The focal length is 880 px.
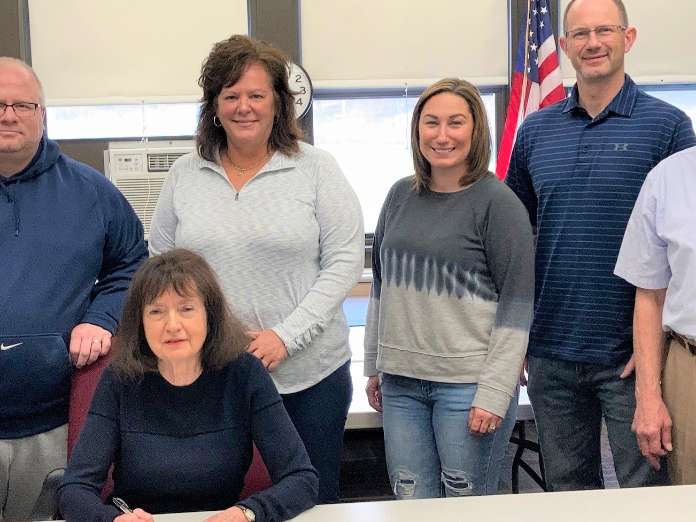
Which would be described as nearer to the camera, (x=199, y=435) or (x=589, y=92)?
(x=199, y=435)

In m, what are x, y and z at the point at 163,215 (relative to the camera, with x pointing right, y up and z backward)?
(-0.46, 0.11, -2.18)

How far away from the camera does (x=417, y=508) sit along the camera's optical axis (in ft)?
5.48

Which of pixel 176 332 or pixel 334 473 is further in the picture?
pixel 334 473

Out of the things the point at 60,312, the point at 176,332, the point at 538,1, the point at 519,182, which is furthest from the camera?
the point at 538,1

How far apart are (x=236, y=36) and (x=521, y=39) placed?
11.2 ft

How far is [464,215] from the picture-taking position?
81.3 inches

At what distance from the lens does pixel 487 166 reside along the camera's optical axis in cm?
212

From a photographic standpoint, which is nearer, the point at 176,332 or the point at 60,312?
the point at 176,332

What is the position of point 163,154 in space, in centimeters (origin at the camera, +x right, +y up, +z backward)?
(-100, 58, -475)

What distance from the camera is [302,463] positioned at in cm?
171

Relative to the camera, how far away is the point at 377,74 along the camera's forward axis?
5390mm

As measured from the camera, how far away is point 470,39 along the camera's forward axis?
17.8 ft

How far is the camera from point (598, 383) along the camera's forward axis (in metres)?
2.21

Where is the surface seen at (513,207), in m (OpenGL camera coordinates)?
(0.39, 0.13, -2.06)

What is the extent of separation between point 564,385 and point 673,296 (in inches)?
15.4

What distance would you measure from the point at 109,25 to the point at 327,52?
1.31 metres

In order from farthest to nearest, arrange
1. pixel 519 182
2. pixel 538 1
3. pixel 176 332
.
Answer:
pixel 538 1 > pixel 519 182 > pixel 176 332

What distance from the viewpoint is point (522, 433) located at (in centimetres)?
322

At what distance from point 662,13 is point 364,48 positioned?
6.20 feet

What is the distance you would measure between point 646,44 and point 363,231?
404cm

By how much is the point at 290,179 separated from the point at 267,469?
0.70 metres

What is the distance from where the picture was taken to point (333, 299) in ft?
6.72
